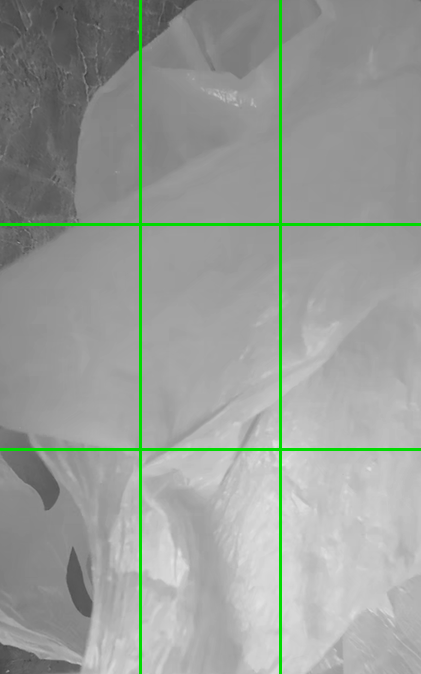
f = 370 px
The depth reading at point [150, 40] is 23 cm.
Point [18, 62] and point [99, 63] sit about 4 cm from each other.
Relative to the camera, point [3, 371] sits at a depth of 8 cm.
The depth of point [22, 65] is 22 cm.
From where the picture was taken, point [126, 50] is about 23 cm away.
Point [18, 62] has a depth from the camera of 21 cm.
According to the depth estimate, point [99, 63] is 23 cm from the camera.
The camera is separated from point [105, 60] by 23 cm.
